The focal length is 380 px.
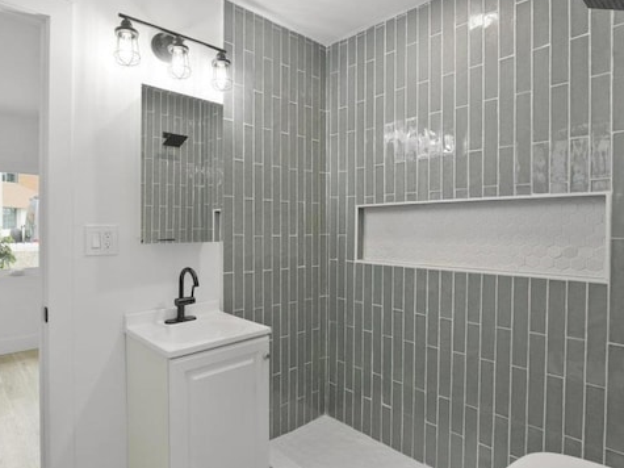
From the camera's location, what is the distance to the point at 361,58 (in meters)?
2.36

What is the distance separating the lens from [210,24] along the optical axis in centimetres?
195

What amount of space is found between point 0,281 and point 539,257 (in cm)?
465

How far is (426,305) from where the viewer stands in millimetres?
2098

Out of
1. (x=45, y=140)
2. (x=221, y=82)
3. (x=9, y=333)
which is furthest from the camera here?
(x=9, y=333)

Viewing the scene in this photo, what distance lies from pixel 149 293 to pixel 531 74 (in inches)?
78.0

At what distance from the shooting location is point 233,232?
6.79 ft

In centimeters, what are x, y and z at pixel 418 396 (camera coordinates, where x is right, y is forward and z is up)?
(56, 212, -87)

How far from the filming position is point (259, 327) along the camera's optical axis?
1.72m

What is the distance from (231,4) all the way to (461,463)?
264 cm

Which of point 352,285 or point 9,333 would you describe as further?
point 9,333

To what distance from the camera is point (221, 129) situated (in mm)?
1990

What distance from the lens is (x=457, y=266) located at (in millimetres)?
2037

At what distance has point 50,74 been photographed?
1444 millimetres

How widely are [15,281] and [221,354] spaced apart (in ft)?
11.7

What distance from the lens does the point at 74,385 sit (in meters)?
1.51

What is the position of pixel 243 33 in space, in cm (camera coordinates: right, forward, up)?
(-39, 209, 111)

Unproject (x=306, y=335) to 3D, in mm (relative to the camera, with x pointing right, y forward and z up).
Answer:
(-44, 2459, -650)

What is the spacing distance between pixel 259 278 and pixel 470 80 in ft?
4.88

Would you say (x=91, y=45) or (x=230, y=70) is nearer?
(x=91, y=45)

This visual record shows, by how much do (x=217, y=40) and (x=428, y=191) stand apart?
4.50ft

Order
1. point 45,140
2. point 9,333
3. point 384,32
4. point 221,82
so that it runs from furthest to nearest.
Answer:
point 9,333, point 384,32, point 221,82, point 45,140

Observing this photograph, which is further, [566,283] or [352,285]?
[352,285]
